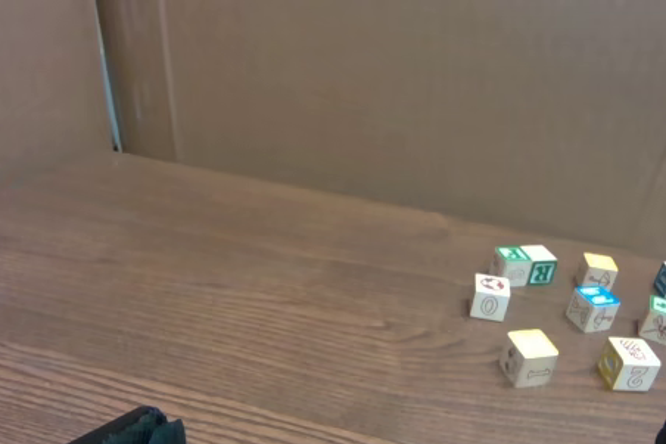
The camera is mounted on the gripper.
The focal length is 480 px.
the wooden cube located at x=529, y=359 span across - 1.7 in
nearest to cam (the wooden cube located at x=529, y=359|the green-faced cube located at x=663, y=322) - The wooden cube
